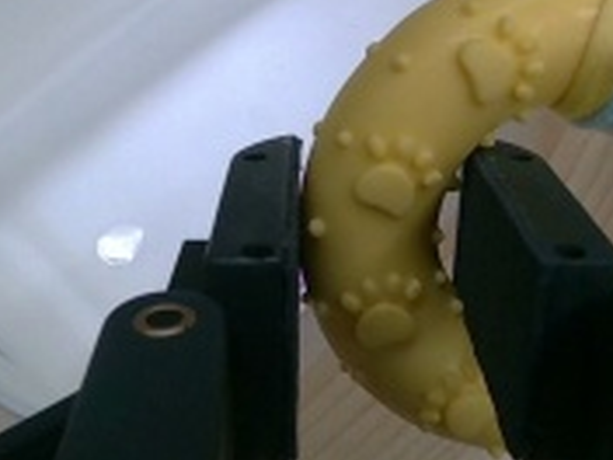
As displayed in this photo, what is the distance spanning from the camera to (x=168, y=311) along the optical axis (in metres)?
0.073

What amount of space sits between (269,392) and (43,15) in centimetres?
25.9

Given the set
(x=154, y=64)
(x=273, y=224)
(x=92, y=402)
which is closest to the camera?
(x=92, y=402)

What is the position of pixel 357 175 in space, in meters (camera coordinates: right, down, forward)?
(0.006, -0.007, 0.092)

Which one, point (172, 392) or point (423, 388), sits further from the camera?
point (423, 388)

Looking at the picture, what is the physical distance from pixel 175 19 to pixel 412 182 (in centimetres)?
25.9

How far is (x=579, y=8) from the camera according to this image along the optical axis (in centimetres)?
8.6

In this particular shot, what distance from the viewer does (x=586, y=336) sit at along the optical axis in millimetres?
77

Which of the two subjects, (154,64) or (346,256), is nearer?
(346,256)

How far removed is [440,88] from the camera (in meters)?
0.089

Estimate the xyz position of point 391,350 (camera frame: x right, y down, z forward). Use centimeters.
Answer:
(1.1, 1.5, 9.8)

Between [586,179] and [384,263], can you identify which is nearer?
[384,263]

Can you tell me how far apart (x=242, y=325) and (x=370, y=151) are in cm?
2.7

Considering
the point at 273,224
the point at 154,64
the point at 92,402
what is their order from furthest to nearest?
the point at 154,64 > the point at 273,224 > the point at 92,402

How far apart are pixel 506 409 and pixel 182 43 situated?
271 mm

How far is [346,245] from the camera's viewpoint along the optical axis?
95 millimetres

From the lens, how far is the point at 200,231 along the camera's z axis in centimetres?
29.9

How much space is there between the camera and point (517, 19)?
0.284 feet

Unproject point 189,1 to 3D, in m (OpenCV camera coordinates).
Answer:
(-0.052, -0.101, 0.328)

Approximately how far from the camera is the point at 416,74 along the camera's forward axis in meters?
0.089

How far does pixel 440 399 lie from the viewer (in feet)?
0.328

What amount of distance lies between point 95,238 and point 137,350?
0.238 metres

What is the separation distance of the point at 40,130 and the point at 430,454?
0.196m
